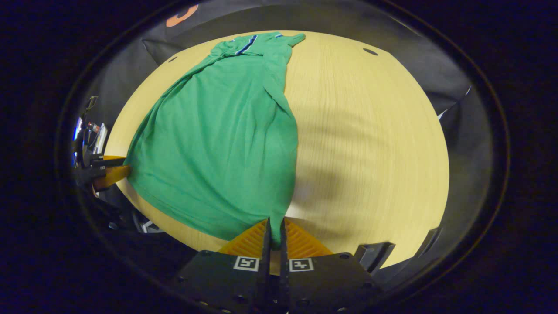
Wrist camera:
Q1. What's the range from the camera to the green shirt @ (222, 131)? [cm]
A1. 16.0 cm, roughly.

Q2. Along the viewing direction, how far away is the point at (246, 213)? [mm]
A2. About 136 mm.

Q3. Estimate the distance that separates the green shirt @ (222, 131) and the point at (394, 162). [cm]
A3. roughly 22.6 cm

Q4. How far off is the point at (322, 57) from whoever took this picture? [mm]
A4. That's 207 mm.

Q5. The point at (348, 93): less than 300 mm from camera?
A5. Yep.

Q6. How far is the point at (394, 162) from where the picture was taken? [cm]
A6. 13.7 cm, roughly.

